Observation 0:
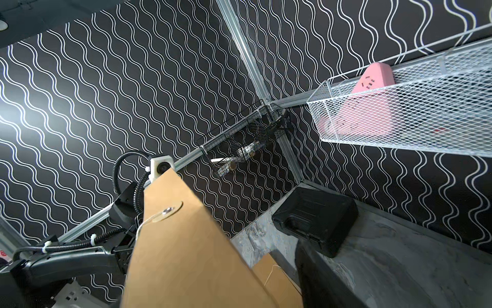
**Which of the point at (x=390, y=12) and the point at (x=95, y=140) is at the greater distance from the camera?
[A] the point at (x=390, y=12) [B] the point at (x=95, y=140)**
[B] the point at (x=95, y=140)

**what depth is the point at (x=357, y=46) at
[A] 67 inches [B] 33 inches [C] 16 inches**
[C] 16 inches

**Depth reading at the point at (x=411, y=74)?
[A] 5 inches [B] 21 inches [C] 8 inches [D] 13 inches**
[D] 13 inches

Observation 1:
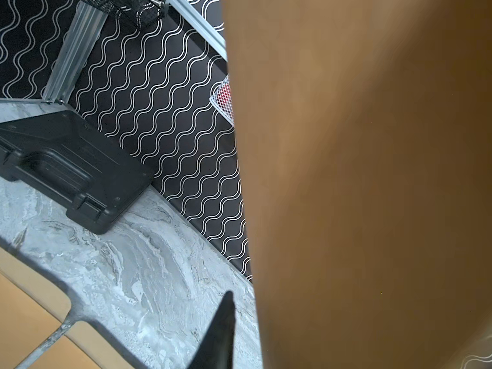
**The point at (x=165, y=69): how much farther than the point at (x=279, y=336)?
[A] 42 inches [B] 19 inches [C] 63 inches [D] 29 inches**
[B] 19 inches

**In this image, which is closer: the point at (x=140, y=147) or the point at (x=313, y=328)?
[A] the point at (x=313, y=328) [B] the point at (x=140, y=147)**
[A] the point at (x=313, y=328)

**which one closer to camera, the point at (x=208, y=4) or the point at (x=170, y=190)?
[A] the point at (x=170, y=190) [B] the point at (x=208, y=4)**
[B] the point at (x=208, y=4)

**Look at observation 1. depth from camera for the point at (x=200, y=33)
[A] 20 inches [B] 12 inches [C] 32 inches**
[A] 20 inches

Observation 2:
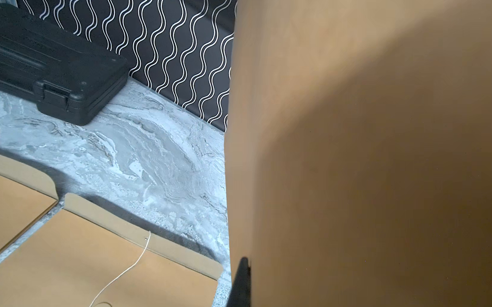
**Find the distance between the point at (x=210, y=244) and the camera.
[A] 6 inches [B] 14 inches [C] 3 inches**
[B] 14 inches

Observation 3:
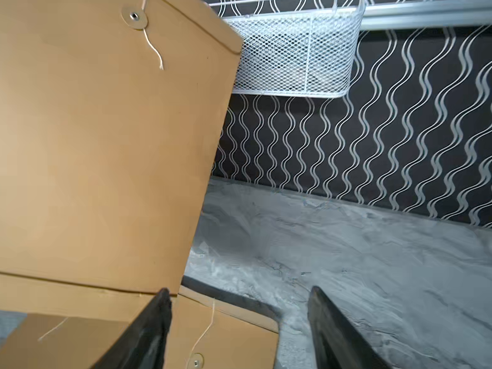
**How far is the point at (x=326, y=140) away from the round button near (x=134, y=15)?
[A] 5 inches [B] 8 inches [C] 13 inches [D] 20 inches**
[D] 20 inches

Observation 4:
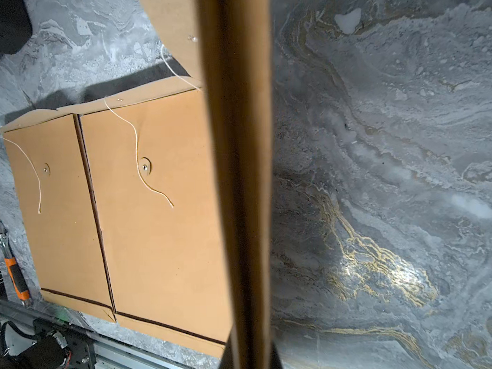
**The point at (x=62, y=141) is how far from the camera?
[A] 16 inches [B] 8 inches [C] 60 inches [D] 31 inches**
[A] 16 inches

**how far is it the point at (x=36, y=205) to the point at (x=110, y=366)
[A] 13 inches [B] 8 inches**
[A] 13 inches

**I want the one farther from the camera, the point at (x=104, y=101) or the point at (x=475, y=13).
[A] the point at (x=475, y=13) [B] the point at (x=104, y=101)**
[B] the point at (x=104, y=101)

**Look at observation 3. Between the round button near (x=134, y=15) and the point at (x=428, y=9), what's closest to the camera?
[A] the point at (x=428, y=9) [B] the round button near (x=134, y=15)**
[B] the round button near (x=134, y=15)

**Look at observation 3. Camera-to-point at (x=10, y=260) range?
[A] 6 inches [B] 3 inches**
[A] 6 inches

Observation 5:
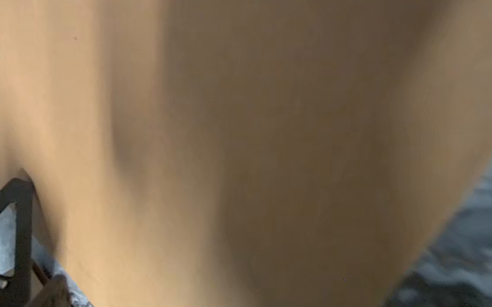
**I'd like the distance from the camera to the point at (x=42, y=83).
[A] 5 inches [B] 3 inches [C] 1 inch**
[A] 5 inches

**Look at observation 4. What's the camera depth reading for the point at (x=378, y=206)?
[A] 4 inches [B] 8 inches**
[B] 8 inches

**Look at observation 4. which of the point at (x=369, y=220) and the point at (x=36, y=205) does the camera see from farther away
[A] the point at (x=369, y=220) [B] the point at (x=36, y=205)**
[B] the point at (x=36, y=205)

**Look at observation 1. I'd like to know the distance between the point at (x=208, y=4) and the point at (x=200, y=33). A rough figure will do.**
3 inches

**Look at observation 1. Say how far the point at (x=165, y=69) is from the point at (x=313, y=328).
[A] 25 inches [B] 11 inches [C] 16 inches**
[A] 25 inches

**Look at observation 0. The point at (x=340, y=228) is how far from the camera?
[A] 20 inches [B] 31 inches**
[A] 20 inches

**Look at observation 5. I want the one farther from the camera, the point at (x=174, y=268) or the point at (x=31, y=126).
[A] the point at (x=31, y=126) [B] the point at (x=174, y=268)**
[A] the point at (x=31, y=126)

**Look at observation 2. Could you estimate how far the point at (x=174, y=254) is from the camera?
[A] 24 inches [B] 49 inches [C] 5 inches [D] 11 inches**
[D] 11 inches

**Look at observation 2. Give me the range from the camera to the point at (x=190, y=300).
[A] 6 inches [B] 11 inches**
[B] 11 inches

